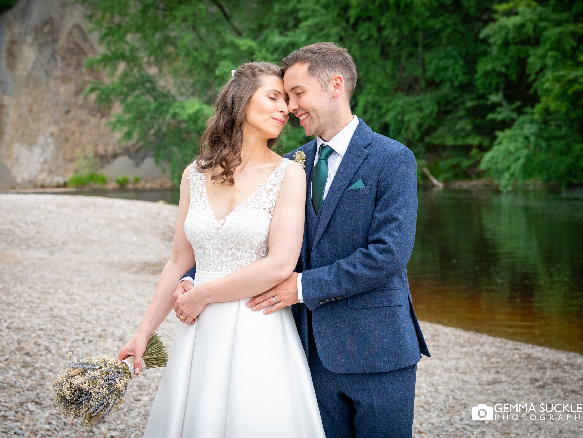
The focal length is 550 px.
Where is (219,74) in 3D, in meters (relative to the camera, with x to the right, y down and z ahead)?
(-2.75, -5.51, 21.14)

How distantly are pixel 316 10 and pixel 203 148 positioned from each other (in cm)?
2201

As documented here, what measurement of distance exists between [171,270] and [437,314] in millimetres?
5536

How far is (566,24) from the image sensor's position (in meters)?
17.7

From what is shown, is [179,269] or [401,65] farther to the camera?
[401,65]

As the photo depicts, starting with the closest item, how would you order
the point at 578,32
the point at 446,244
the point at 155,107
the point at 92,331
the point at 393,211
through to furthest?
1. the point at 393,211
2. the point at 92,331
3. the point at 446,244
4. the point at 578,32
5. the point at 155,107

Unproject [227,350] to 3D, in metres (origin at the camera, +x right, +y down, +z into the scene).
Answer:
(-0.25, 0.50, 2.12)

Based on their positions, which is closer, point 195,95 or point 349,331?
point 349,331

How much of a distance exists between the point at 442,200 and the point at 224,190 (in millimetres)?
17921

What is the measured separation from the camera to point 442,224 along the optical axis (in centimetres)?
1407

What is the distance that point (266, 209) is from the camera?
84.4 inches

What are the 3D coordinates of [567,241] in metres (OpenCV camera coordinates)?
(5.44, 0.45, 10.97)

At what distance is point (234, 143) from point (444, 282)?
7.03 meters

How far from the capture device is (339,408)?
2.23 m

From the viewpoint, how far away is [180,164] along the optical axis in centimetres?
2422

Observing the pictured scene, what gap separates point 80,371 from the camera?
7.03 ft

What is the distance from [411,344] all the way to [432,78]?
84.0 feet

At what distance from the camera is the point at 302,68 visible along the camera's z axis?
2.25 m

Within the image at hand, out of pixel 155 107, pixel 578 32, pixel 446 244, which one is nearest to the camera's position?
pixel 446 244

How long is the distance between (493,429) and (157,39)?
23.8 m

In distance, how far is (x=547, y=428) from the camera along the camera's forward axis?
401 centimetres

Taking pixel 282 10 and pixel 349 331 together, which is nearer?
pixel 349 331

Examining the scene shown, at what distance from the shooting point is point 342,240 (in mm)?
2144
